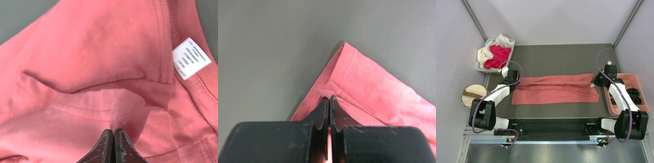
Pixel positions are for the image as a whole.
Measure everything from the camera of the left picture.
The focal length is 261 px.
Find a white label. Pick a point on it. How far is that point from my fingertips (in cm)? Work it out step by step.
Where the fingertips would meet: at (114, 134), depth: about 14.9 cm
White label: at (191, 58), depth: about 20.3 cm
Forward = object depth - fingertip depth = 20.3 - 14.9 = 5.4 cm
Right of the fingertips: about 5.9 cm
Down from the fingertips: about -5.2 cm
Distance = sqrt(forward^2 + right^2 + down^2) = sqrt(5.4^2 + 5.9^2 + (-5.2)^2) = 9.5 cm
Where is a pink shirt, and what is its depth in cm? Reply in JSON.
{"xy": [81, 70], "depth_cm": 24.3}
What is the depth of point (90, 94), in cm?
23.5
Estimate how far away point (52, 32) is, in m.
0.246
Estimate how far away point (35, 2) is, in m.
0.274
